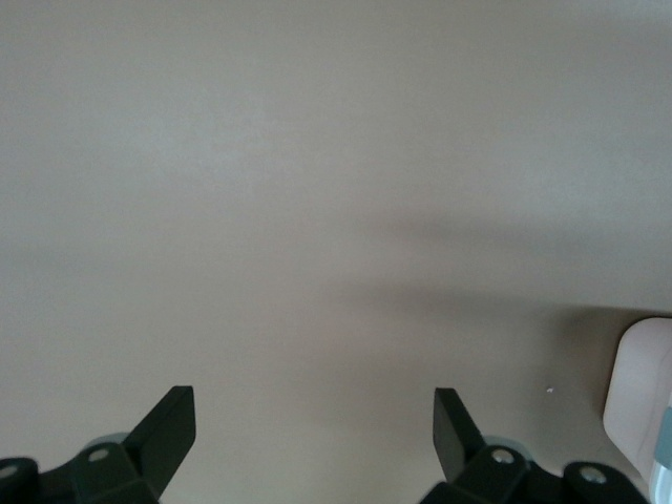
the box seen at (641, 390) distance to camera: 0.498 m.
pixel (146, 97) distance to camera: 0.528 m.
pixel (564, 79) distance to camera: 0.517 m.
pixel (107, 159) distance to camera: 0.542 m.
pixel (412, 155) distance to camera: 0.535 m.
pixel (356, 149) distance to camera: 0.535 m.
